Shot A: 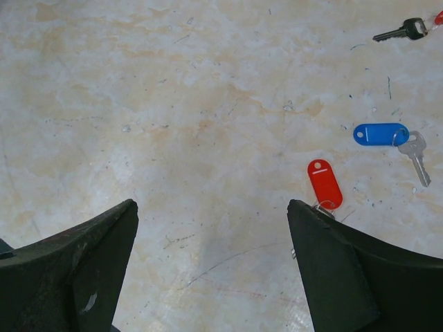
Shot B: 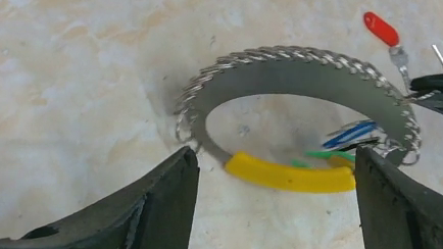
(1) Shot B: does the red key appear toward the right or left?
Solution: right
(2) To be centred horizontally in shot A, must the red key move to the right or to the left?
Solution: left
